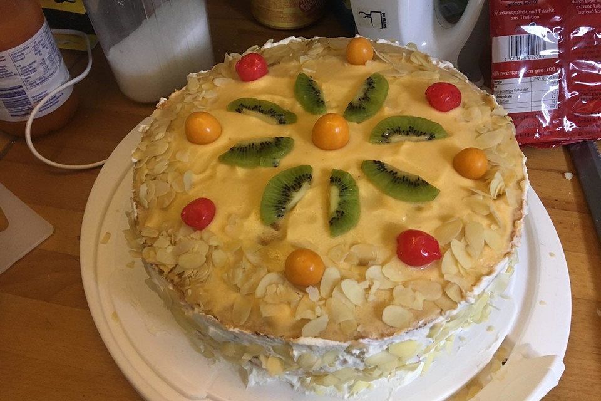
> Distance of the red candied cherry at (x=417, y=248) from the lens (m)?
Around 0.48 m.
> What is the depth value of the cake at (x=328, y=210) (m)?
0.51 m.
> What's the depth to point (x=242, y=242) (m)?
I'd estimate 0.50 m.
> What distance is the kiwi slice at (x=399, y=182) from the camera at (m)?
I'd say 0.51 m.
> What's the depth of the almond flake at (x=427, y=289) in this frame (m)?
The depth is 0.48 m.
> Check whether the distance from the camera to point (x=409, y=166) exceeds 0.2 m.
yes
